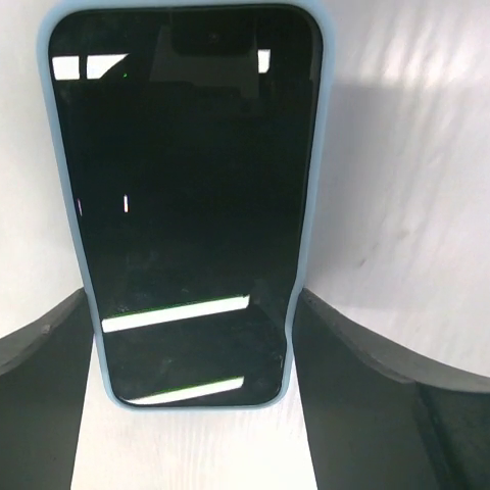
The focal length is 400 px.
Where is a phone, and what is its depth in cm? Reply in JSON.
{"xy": [187, 109], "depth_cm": 10.7}
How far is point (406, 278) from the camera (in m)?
0.138
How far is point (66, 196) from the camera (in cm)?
12.1
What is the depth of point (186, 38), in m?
0.100
